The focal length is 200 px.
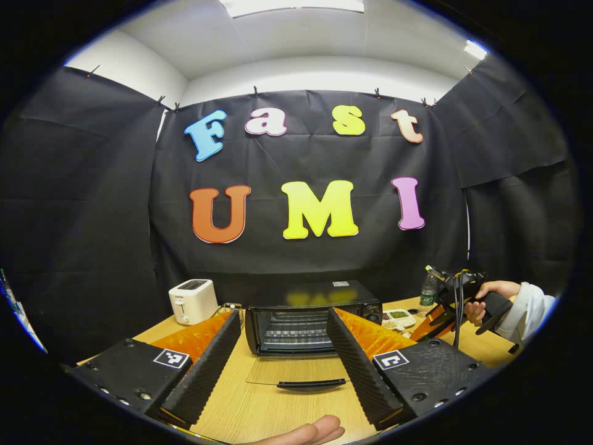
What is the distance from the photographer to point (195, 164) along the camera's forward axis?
872mm

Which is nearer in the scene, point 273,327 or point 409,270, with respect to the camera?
point 273,327

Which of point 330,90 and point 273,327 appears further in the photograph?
point 330,90

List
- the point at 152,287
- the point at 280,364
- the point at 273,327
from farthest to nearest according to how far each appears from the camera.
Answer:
1. the point at 152,287
2. the point at 273,327
3. the point at 280,364

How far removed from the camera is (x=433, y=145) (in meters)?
0.841

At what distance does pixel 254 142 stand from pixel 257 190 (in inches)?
11.48

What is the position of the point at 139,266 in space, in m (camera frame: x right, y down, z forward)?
(-0.735, 0.229, 0.687)

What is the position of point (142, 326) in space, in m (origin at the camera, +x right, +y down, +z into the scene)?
(-0.736, 0.570, 0.600)

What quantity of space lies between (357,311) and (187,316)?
54.4 cm

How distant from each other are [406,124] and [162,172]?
1390 millimetres

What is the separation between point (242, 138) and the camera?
89.5 centimetres

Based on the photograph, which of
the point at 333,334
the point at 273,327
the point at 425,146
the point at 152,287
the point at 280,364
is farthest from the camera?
the point at 425,146

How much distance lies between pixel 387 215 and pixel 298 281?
521 mm

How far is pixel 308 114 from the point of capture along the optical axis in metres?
0.914

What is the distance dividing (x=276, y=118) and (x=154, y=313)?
1.313 meters

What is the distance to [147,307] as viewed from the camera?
671 mm

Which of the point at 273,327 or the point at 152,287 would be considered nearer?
the point at 273,327

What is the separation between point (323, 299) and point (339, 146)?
80.2 cm

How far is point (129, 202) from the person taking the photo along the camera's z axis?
668 millimetres

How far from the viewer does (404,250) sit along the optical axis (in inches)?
32.34

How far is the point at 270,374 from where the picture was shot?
0.328 meters

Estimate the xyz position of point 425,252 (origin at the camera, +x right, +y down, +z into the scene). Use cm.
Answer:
(64.3, 16.3, 81.6)

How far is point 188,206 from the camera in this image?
85.1cm
